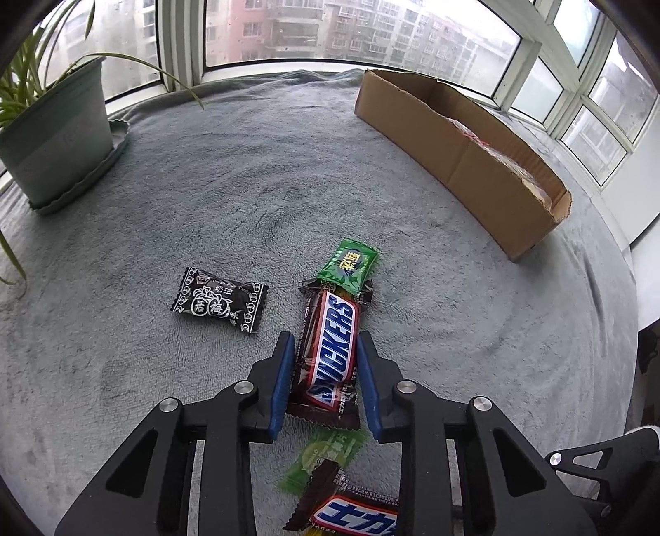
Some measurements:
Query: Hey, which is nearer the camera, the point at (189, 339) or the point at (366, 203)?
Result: the point at (189, 339)
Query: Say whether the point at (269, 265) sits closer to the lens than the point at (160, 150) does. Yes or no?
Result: yes
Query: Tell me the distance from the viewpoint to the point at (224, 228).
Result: 15.7 centimeters
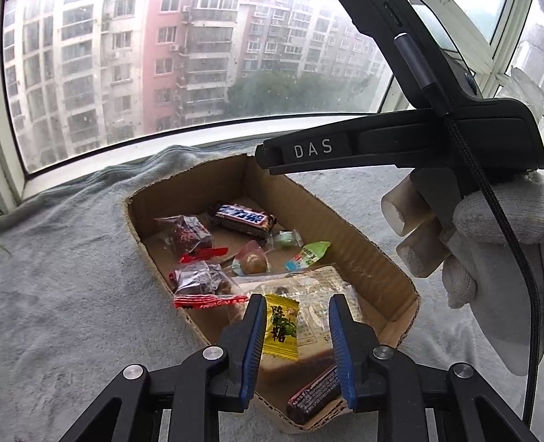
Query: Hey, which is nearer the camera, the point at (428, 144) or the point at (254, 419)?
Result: the point at (428, 144)
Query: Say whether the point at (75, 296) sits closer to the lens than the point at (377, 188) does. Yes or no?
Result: yes
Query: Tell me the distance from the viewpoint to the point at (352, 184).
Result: 44.0 centimeters
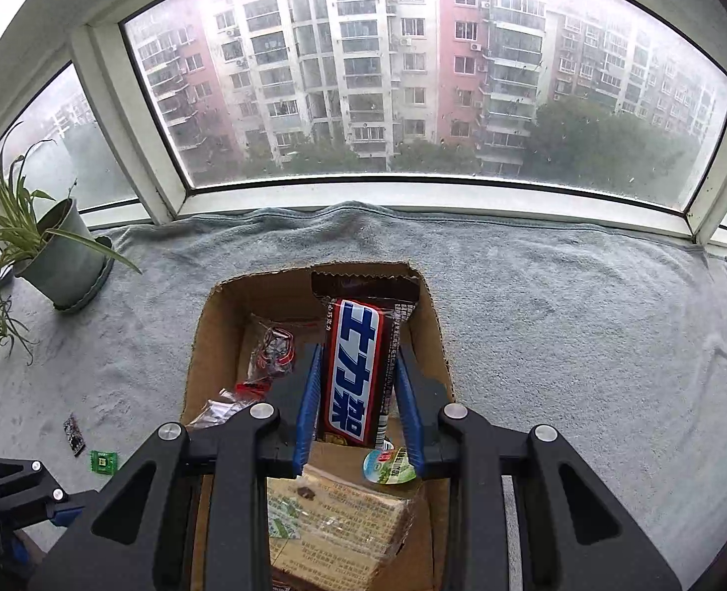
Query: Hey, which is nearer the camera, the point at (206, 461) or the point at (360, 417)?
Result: the point at (206, 461)
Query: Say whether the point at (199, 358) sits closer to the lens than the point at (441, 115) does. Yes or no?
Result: yes
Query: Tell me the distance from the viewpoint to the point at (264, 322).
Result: 24.1 centimeters
